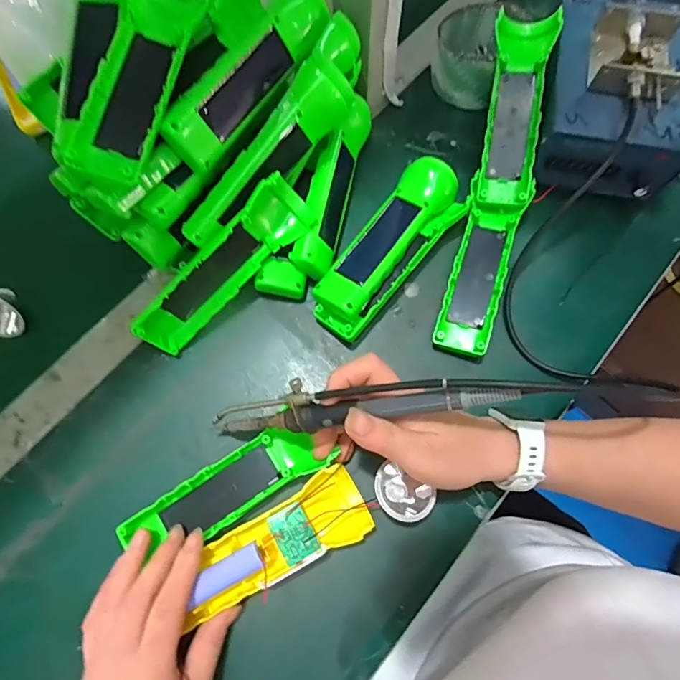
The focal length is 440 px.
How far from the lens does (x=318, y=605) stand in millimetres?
312

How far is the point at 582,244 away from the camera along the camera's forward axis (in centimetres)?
38.7

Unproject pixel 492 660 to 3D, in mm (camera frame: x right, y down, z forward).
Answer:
(82, 172, 235)

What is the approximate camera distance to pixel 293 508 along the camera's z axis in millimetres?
305

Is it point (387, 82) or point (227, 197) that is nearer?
point (227, 197)

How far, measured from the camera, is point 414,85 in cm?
43.6

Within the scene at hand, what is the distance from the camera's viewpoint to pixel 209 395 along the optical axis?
0.356 meters

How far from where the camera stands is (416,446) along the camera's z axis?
267mm

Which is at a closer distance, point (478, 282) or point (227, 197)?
point (227, 197)

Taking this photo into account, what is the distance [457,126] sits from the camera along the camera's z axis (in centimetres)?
42.6

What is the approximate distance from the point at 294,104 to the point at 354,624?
37.4cm

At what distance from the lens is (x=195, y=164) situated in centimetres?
31.2

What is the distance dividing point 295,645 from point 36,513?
215 mm

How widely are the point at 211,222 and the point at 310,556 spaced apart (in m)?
0.250

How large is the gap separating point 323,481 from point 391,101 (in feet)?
1.176

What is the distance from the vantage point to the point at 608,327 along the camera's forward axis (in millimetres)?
370

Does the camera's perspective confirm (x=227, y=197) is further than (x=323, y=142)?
No

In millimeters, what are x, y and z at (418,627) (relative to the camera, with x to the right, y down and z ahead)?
(65, 238, 361)

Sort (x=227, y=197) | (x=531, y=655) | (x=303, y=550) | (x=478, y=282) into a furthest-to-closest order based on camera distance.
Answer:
(x=478, y=282) → (x=227, y=197) → (x=303, y=550) → (x=531, y=655)

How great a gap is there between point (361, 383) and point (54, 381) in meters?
0.260

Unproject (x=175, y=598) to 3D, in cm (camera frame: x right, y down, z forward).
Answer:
(-10.2, 16.1, 27.3)

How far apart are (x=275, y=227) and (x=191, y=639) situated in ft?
0.970

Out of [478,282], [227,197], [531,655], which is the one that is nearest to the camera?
[531,655]
